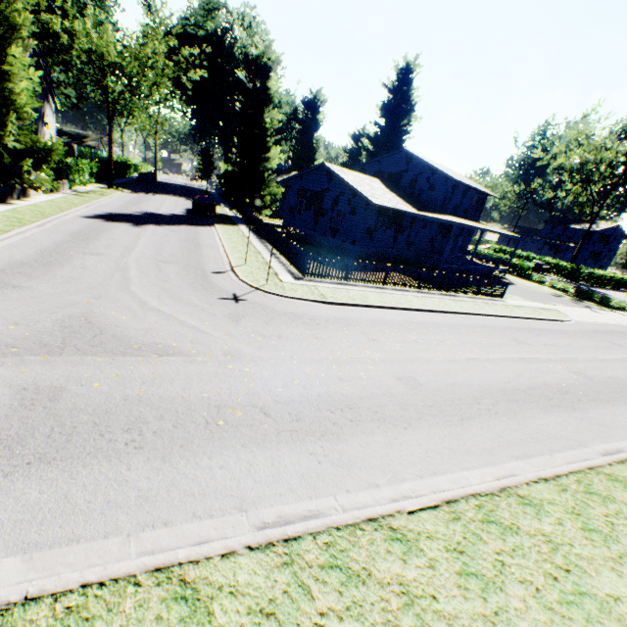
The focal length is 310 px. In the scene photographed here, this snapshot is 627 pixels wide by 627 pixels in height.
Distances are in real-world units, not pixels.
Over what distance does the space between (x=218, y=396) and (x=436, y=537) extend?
4.36 metres

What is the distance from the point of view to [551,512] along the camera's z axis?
5188 millimetres

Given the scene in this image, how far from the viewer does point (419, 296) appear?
17531mm

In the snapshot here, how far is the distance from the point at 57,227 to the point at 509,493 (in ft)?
67.2

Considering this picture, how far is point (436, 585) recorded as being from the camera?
12.4ft

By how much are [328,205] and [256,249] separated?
9518mm

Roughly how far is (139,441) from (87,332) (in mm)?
3971

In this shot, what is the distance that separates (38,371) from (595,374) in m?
17.1

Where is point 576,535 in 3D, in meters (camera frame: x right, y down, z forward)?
(4.09, 3.45, 4.88)

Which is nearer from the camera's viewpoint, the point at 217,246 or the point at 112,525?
the point at 112,525

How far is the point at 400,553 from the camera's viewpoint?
13.3ft

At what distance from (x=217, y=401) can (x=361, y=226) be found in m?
20.9

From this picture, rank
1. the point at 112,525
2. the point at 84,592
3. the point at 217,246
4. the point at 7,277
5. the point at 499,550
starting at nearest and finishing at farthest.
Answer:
1. the point at 84,592
2. the point at 112,525
3. the point at 499,550
4. the point at 7,277
5. the point at 217,246

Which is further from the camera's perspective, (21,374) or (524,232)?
(524,232)

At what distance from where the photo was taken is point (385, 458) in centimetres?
572

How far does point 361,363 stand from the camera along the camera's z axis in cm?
886

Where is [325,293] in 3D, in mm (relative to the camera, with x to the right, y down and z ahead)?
(557, -914, 14266)

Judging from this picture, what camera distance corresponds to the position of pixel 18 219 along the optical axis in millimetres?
15047

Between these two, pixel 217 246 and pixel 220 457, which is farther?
pixel 217 246

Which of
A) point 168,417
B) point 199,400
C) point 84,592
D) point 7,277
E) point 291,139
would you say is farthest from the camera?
point 291,139

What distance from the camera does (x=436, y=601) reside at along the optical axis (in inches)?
143

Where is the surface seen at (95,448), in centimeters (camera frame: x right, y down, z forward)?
(-325, 201, 468)

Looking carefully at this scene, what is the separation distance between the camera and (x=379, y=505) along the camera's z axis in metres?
4.79
